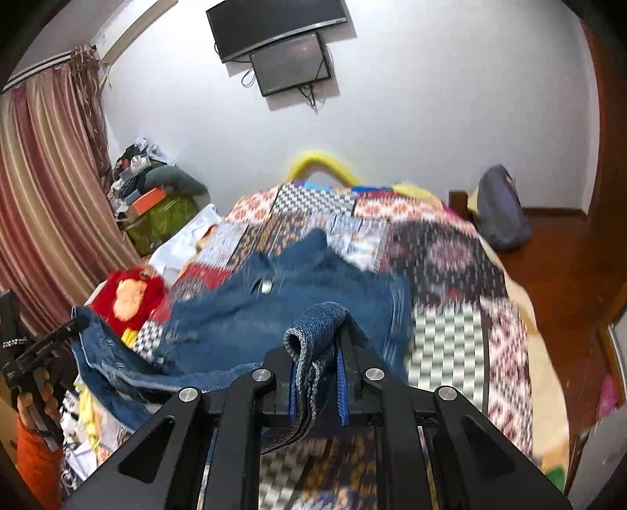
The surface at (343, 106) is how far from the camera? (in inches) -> 44.3 in
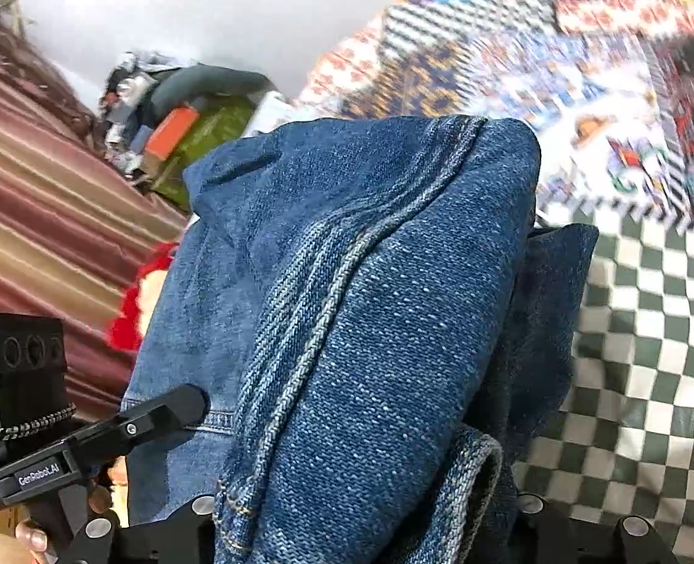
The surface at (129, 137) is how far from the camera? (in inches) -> 54.0 in
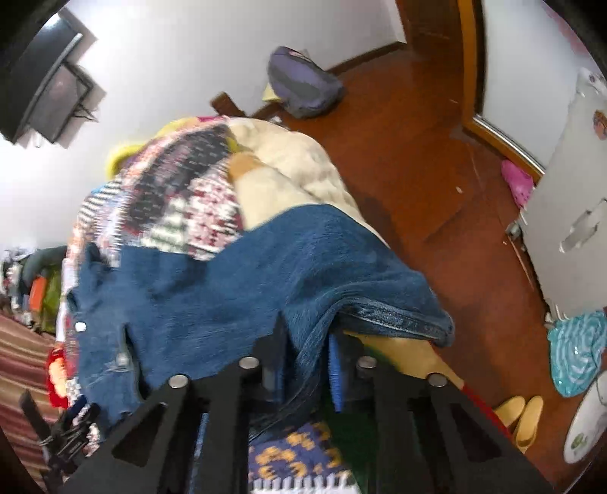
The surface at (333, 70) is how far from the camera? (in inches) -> 48.1 in
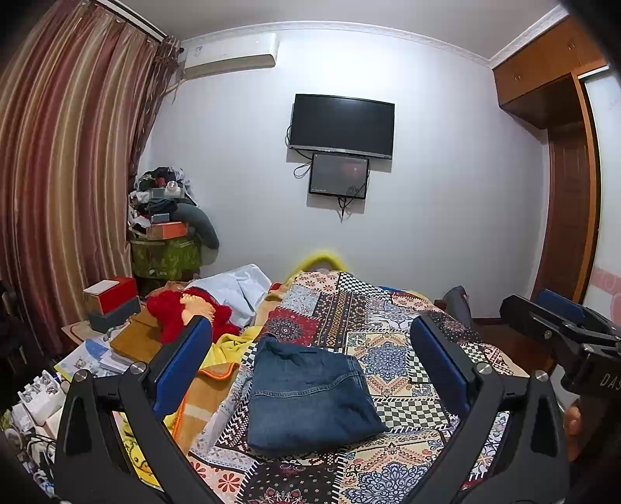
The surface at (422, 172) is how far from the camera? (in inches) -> 62.9 in
